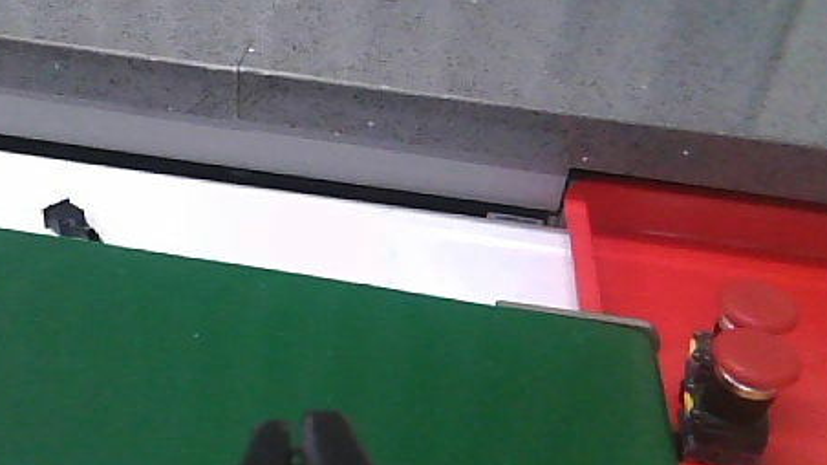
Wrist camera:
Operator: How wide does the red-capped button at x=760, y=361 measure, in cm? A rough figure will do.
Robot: 4 cm
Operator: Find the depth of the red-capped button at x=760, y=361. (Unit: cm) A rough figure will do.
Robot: 42 cm
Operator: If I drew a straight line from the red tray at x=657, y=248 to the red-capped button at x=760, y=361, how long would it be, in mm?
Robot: 193 mm
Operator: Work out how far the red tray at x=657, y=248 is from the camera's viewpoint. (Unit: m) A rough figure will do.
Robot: 0.60 m
